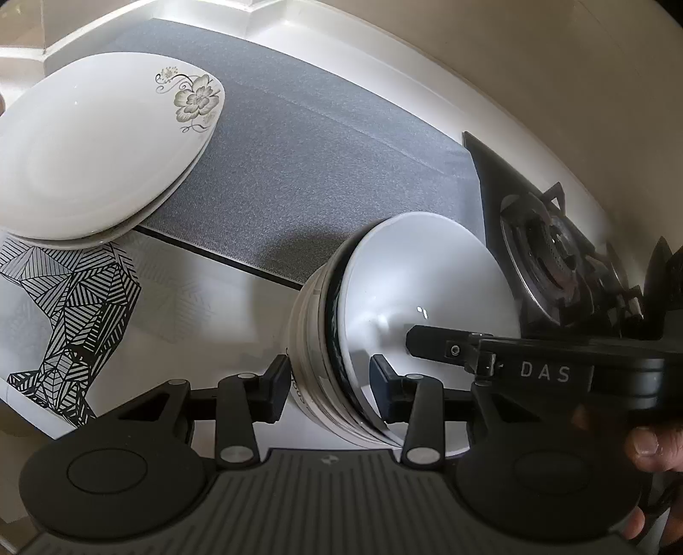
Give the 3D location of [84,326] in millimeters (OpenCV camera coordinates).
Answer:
(-154, 27, 151)

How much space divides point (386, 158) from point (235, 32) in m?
0.293

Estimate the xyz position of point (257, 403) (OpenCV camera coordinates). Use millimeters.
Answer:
(-24, 38, 94)

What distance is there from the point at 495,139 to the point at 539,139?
108 millimetres

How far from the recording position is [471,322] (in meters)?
0.180

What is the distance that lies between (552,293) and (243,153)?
403 mm

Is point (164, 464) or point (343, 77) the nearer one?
point (164, 464)

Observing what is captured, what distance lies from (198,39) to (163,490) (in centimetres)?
45.6

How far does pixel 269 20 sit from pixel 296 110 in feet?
0.813

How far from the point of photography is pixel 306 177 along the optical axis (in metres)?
0.272

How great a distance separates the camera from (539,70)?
1.240 feet

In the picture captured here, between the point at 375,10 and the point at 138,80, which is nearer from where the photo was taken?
the point at 138,80

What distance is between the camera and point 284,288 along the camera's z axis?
0.224 m

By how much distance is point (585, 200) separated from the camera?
0.539m

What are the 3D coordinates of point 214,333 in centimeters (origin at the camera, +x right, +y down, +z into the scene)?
(-7.7, 3.2, 19.3)

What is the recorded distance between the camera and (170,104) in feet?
0.717

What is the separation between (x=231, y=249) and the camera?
0.723 ft

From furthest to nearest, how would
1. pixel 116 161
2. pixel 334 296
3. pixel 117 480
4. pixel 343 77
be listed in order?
1. pixel 343 77
2. pixel 116 161
3. pixel 334 296
4. pixel 117 480

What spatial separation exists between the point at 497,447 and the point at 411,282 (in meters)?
0.131

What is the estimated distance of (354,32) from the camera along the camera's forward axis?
16.31 inches

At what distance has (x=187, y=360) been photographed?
180mm

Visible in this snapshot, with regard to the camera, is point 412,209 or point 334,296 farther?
point 412,209

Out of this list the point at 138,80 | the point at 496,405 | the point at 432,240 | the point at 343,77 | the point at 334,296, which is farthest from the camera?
the point at 343,77
